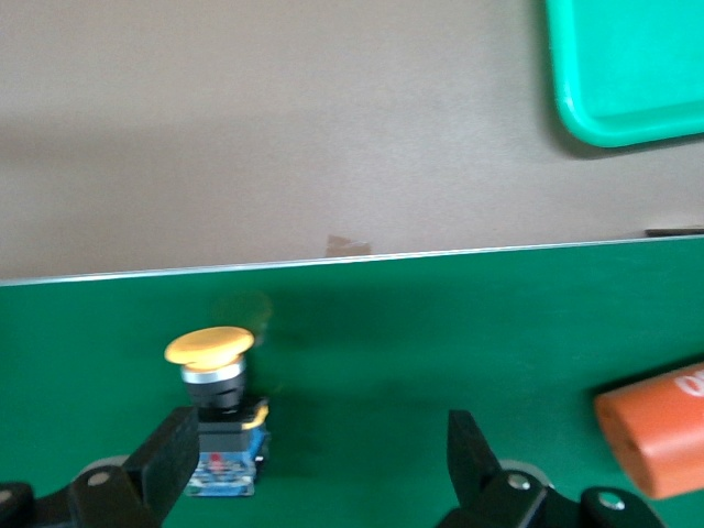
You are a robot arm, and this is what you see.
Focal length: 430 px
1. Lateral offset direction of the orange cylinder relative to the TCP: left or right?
right
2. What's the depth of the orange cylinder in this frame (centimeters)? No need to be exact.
18 centimeters
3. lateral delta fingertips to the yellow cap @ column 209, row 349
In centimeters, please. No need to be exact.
6 centimeters to the left
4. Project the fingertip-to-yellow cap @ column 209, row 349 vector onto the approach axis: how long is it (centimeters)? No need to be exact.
4 centimeters
